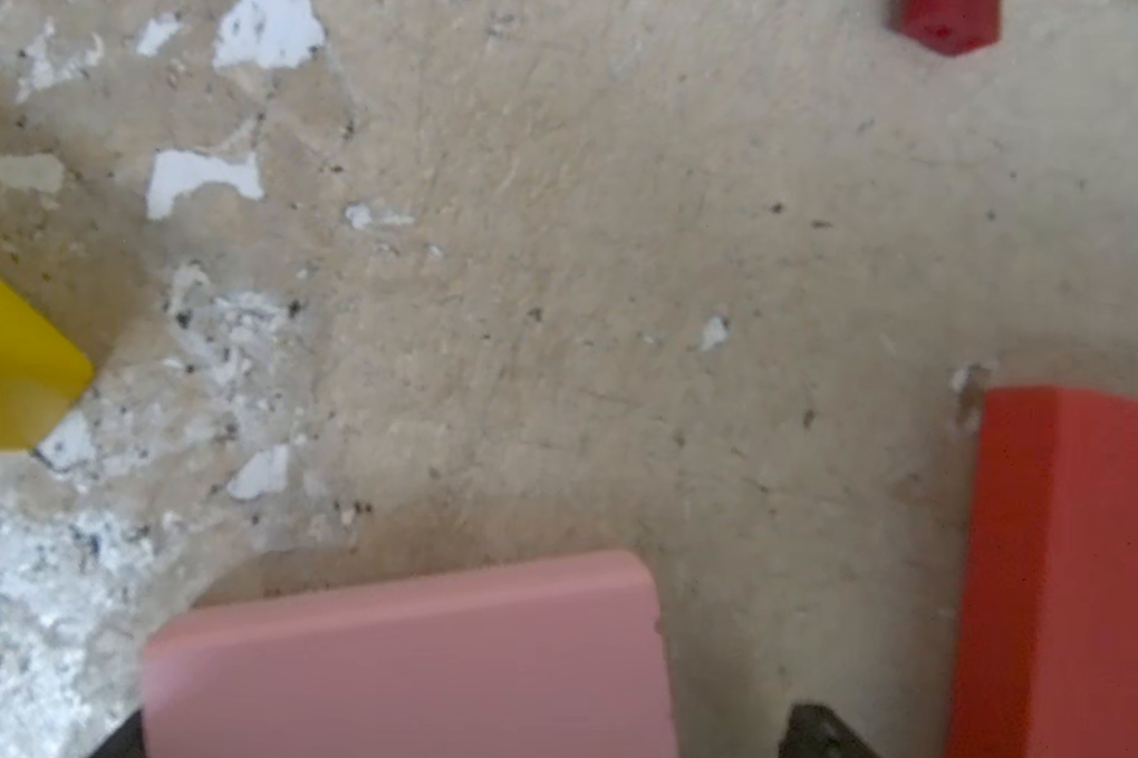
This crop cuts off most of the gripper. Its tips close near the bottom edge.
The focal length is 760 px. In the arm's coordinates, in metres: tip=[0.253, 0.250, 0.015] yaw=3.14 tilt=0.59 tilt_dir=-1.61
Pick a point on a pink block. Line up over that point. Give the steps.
Pink block: pixel (407, 737)
Going straight down, the gripper lands at: (471, 755)
Error right in the picture ≈ -0.008 m
Error up in the picture ≈ 0.006 m
Picture right, in the arm's axes = (cos(yaw), sin(yaw)) = (cos(3.14), sin(3.14)) = (-1.000, 0.002)
Picture up, in the arm's axes = (-sin(yaw), cos(yaw)) = (-0.002, -1.000)
Move = error right · picture right + error up · picture up = -0.008 · (-1.000, 0.002) + 0.006 · (-0.002, -1.000) = (0.008, -0.006) m
Target = tip + move = (0.253, 0.250) + (0.008, -0.006) = (0.261, 0.244) m
Distance to move = √(0.008² + (-0.006)²) = 0.010 m
Lined up to begin with (within 0.02 m)? 0.010 < 0.02, so yes
